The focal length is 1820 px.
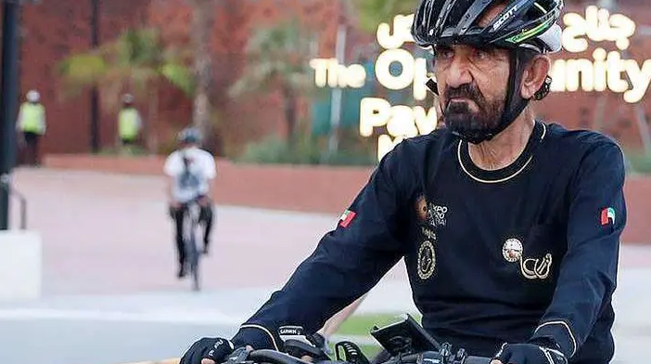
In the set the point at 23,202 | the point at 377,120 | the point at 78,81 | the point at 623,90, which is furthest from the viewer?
the point at 78,81

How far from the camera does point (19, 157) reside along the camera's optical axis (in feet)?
131

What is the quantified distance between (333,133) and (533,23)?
27578 mm

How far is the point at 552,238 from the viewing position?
3762mm

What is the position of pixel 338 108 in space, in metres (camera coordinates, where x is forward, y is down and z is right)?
(31.36, -1.27, 0.23)

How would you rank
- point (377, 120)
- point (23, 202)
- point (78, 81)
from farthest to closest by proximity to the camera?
point (78, 81), point (23, 202), point (377, 120)

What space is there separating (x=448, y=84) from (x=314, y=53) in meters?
31.1

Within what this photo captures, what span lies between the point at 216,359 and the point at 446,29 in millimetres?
798

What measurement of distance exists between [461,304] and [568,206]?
0.30 m

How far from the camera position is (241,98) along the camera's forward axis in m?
36.3

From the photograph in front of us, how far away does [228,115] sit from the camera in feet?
124

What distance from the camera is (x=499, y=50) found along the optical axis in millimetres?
3733

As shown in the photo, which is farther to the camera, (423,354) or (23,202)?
(23,202)

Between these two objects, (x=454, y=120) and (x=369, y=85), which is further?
(x=369, y=85)

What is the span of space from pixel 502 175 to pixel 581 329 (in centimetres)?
47

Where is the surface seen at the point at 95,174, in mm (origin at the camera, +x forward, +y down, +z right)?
(36022, -156, -4565)

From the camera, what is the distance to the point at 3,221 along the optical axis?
16076mm

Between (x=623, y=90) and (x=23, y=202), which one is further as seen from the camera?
(x=623, y=90)

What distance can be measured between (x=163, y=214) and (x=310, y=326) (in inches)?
941

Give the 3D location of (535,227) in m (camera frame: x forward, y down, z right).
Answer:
(3.75, 0.09, 0.43)

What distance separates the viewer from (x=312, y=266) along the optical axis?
391cm

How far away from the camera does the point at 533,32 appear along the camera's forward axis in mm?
3697

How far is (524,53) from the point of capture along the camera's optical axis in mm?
3759
